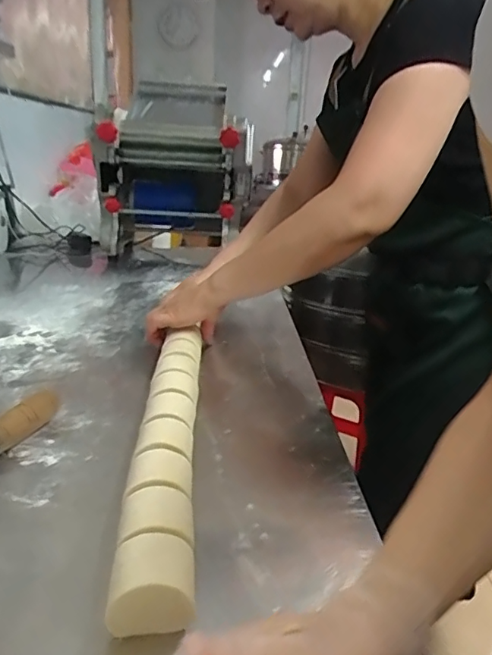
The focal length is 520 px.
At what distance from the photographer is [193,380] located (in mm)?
605

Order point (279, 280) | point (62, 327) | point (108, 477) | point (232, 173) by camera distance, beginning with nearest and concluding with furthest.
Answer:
point (108, 477) → point (279, 280) → point (62, 327) → point (232, 173)

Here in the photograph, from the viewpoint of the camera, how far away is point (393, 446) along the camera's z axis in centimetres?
80.7

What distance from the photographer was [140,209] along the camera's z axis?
131.8cm

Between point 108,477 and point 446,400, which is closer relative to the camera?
point 108,477

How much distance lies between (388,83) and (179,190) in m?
0.840

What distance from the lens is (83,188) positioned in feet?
6.229

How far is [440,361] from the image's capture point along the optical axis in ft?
2.608

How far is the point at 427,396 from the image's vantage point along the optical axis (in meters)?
0.798

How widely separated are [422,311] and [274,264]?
0.299 metres

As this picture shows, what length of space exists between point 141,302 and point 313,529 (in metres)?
0.643

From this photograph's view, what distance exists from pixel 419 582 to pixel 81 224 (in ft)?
4.304

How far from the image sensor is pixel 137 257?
1.519 meters

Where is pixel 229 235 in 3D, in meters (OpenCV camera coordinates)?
(-0.039, -0.222, 1.256)

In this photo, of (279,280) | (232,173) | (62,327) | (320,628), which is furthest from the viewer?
(232,173)

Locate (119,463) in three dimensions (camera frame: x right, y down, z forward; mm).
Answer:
(-122, 131, 503)

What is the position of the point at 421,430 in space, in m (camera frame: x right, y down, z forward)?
(0.266, 0.156, 0.789)

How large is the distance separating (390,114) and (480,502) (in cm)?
47.1

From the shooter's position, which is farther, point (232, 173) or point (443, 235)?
point (232, 173)

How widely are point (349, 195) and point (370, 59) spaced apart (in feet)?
0.832

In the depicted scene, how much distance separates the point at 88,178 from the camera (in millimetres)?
1955

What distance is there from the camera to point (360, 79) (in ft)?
2.459

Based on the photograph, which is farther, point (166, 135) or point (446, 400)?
point (166, 135)
